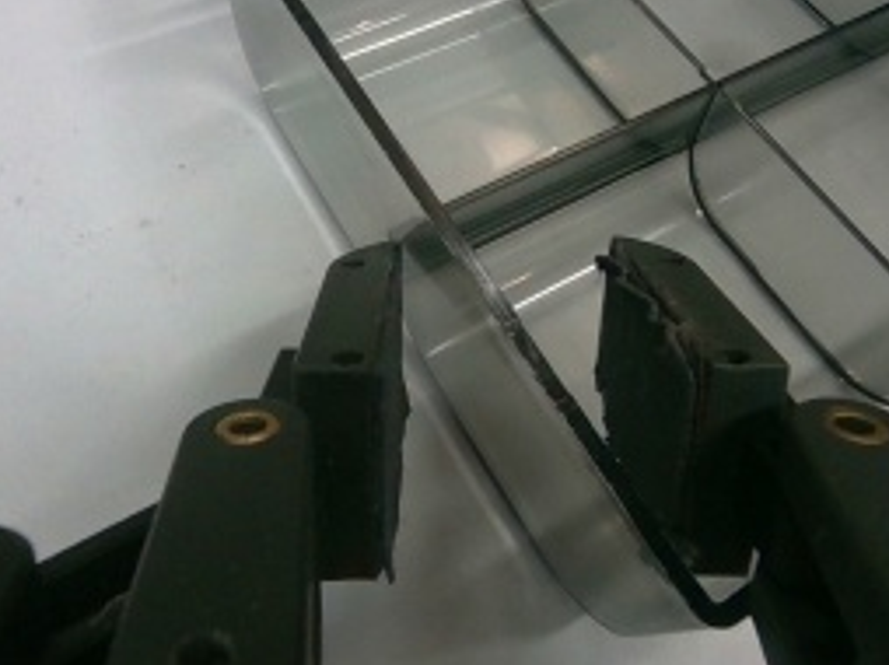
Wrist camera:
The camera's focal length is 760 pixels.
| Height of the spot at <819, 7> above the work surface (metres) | 0.000 |
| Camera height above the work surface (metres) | 0.118 |
